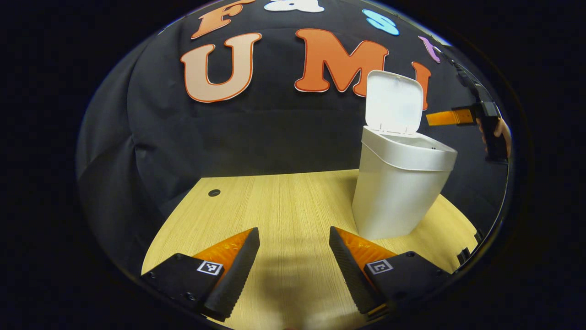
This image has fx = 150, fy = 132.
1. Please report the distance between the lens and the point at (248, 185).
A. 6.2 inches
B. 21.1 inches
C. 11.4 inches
B.
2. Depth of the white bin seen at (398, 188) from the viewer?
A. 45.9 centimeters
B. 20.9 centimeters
B.
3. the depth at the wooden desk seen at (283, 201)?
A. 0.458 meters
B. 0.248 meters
A.
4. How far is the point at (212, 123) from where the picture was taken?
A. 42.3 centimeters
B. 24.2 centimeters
A.
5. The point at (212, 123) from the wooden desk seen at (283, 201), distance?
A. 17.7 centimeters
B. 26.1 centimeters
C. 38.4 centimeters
C.
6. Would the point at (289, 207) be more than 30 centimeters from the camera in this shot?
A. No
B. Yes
B.
